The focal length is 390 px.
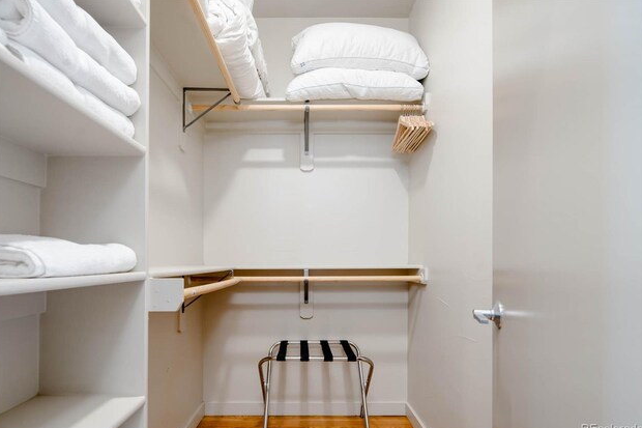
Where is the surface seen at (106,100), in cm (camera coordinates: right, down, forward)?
(-49, -26, 87)

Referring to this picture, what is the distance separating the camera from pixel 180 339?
1.93 metres

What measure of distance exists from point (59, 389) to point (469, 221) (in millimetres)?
1392

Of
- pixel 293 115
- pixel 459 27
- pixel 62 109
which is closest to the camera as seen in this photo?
pixel 62 109

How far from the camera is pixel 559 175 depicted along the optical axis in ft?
2.32

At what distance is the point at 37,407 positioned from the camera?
2.91 feet

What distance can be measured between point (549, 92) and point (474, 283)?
0.86 m

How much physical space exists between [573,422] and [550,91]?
590 millimetres

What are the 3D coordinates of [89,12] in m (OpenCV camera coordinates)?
(-0.58, -0.50, 0.96)

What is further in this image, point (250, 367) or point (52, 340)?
point (250, 367)

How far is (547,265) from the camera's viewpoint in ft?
2.45

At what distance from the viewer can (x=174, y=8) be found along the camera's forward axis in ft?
4.35

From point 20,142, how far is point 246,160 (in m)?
1.57

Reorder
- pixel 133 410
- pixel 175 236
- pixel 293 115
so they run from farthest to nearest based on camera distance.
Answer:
1. pixel 293 115
2. pixel 175 236
3. pixel 133 410

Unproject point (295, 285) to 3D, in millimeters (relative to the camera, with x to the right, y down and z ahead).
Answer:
(-158, 443, 2398)

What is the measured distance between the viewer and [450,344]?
5.43ft

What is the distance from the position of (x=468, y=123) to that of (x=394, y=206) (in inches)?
39.3

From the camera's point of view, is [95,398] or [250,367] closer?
[95,398]

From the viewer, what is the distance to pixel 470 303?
4.82ft

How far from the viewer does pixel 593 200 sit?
62cm

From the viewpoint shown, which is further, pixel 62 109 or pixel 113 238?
pixel 113 238

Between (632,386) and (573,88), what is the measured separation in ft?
1.54

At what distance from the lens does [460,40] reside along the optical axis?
1591mm
